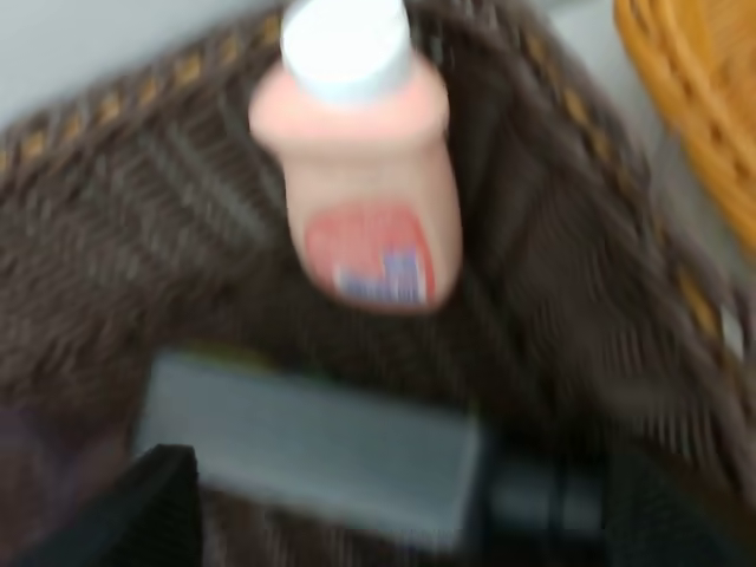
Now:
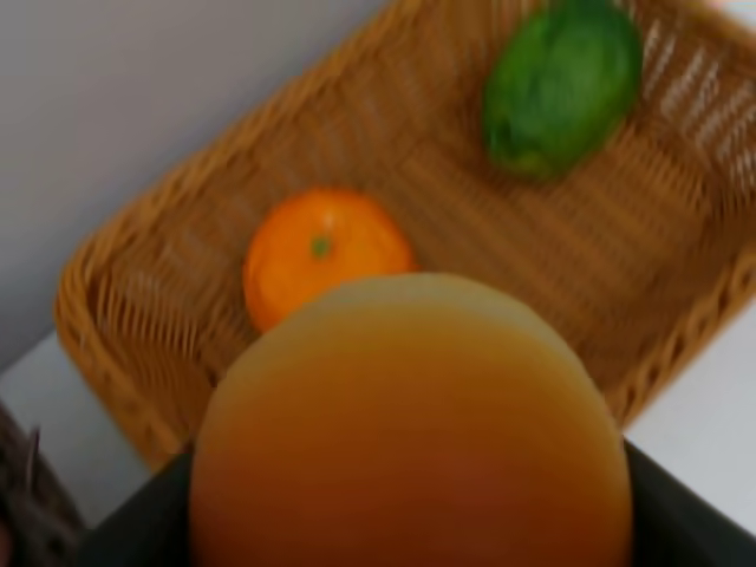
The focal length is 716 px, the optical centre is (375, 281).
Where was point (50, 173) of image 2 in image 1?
out of view
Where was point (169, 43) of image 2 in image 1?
out of view
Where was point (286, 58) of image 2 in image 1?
out of view
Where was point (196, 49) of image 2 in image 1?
out of view
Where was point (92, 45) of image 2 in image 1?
out of view
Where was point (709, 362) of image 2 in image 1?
out of view
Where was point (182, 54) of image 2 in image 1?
out of view
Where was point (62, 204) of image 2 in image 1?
out of view
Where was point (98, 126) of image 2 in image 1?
out of view
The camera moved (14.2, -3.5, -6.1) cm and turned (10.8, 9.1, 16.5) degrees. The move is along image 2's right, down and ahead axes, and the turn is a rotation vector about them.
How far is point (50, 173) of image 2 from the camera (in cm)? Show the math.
Match in image 1: out of view, so can't triangulate
Depth by eye: about 33.8 cm
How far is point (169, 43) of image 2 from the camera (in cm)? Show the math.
Match in image 1: out of view, so can't triangulate
Depth by eye: about 33.1 cm
